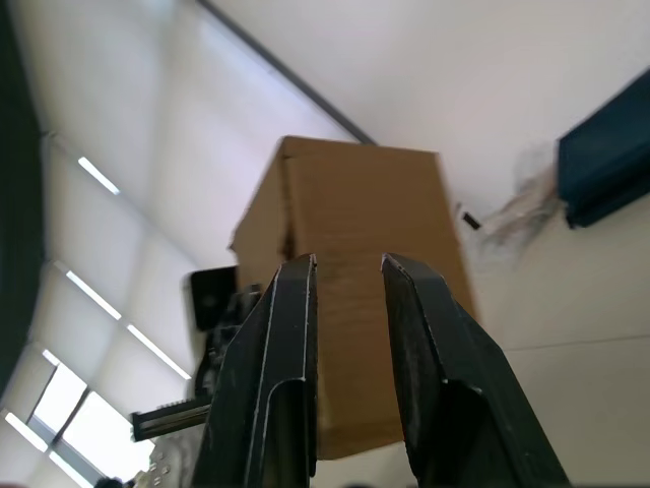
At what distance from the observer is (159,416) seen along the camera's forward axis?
0.563 ft

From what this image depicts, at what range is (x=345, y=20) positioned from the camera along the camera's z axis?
2.721 ft

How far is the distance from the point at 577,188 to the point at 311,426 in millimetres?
501

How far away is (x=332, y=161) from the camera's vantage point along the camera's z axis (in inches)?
5.51

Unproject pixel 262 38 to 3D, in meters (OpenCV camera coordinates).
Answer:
(-0.143, -0.478, 0.944)

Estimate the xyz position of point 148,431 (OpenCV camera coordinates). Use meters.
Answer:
(-0.074, 0.081, 0.167)

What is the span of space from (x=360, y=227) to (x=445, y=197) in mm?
42

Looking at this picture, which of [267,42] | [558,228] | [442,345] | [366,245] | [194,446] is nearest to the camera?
[442,345]

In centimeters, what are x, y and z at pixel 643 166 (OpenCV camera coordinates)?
(33.3, -7.6, 40.7)

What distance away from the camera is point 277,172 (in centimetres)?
13.5

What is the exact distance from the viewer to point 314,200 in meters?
0.13

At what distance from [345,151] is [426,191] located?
0.03 metres

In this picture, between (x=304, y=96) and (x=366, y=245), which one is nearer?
(x=366, y=245)

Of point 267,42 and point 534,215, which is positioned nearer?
point 534,215

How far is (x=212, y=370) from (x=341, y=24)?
825mm

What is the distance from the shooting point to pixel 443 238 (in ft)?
0.48

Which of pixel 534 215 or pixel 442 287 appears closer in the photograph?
pixel 442 287

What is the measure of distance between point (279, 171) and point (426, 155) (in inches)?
2.42

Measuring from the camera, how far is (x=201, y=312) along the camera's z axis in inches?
9.27

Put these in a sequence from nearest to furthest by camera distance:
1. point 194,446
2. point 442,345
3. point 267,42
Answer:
point 442,345 < point 194,446 < point 267,42

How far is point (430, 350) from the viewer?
0.207ft

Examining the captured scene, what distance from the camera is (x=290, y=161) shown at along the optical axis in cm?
13.5

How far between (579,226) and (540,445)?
0.51 m
